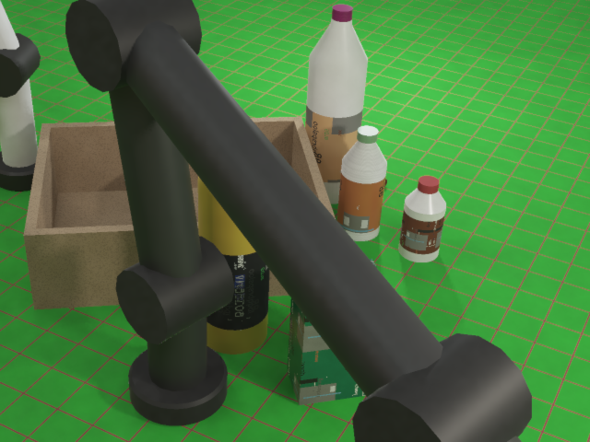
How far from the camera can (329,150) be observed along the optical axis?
1.410 m

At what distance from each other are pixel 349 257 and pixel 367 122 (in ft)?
3.385

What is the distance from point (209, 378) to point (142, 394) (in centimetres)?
8.0

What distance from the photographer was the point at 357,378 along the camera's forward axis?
0.672 meters

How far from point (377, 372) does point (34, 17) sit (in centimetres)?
164.3

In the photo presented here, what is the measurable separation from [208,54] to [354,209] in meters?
0.718

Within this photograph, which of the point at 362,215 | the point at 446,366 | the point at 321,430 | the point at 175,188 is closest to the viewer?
the point at 446,366

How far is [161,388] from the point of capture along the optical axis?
3.457ft

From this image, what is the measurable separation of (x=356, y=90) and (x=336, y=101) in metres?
0.033

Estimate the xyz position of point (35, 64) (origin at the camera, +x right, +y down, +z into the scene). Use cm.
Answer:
(-39.5, -23.8, 139.2)

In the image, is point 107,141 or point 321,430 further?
point 107,141

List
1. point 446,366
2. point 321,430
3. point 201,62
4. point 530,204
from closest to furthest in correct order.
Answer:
point 446,366, point 201,62, point 321,430, point 530,204

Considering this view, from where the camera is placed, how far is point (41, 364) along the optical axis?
112.8 centimetres

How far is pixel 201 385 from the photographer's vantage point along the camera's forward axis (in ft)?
3.482

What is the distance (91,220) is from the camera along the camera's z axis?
1388 mm

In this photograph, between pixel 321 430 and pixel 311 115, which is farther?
pixel 311 115

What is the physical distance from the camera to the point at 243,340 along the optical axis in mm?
1149

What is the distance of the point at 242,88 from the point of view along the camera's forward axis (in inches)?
70.82

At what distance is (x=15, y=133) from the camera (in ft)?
4.632

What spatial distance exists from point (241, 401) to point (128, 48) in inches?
18.25

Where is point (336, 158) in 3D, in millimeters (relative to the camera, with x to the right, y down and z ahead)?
(65, -97, 1418)

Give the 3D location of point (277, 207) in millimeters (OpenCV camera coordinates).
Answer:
(-14, -11, 724)

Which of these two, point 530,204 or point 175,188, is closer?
point 175,188
